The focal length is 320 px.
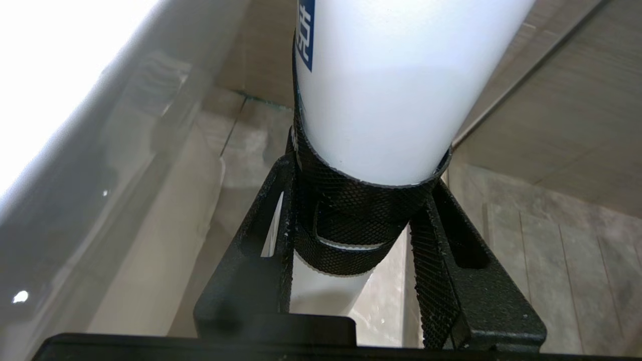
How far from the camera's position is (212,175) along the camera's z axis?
482 mm

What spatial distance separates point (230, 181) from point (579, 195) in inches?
27.94

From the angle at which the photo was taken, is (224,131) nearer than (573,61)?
No

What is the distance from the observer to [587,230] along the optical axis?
645mm

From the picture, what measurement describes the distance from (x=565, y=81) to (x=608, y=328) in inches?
16.48

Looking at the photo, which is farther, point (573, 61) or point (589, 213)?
point (589, 213)

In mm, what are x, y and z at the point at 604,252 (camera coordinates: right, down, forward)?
(548, 149, 620)

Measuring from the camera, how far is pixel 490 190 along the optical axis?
2.122ft

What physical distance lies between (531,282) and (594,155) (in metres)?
0.26

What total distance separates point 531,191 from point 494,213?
0.13m

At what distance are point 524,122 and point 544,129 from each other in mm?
38

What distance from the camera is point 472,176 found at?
25.80 inches

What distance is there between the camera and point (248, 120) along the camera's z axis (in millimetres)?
614

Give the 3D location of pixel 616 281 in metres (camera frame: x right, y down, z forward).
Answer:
(0.542, 0.194, 0.589)

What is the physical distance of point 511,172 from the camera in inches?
25.88

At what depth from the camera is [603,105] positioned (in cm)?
49.2

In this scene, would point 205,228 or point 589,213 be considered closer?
point 205,228

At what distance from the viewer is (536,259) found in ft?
1.90

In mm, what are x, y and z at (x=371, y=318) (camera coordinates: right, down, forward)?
(71, 209, 473)

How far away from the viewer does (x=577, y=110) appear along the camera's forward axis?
20.03 inches

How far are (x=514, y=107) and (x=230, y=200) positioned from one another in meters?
0.49
